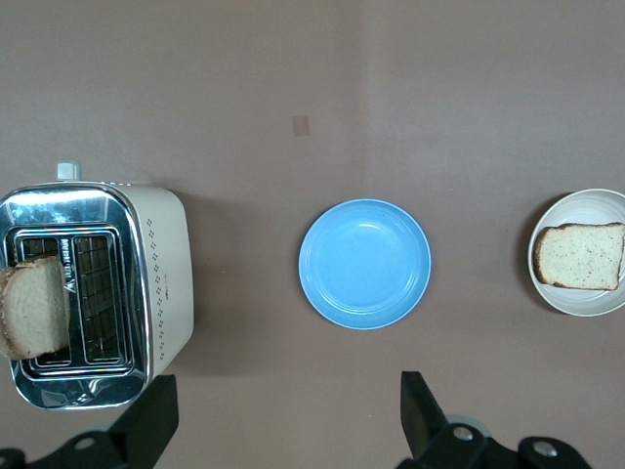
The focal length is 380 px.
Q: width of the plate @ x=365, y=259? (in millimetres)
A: roughly 198 mm
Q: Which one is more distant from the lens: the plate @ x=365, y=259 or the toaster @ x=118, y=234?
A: I'd go with the plate.
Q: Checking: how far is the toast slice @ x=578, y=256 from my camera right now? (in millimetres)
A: About 579 mm.
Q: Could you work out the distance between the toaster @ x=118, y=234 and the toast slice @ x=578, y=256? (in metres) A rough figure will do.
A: Looks like 0.64 m.
